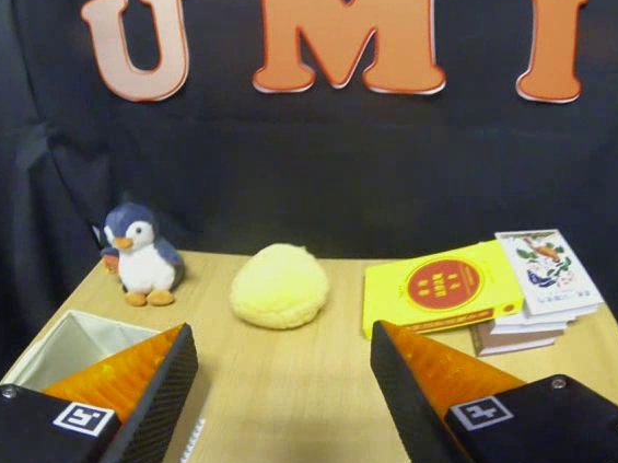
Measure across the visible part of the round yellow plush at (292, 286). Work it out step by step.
True size: about 16.0 cm
Opposite edges: (232, 286), (328, 286)
Size in pixels = 328 - 232 = 96 px
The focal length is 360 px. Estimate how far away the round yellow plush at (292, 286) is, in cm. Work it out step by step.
Distance from the camera = focal length * true size / size in pixels = 360 * 16.0 / 96 = 60.0 cm
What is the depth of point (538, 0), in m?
0.468
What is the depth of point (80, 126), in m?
0.893
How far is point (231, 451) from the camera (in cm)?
35.5
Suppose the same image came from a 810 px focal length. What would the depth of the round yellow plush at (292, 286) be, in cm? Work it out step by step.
Distance from the camera = focal length * true size / size in pixels = 810 * 16.0 / 96 = 135.0 cm
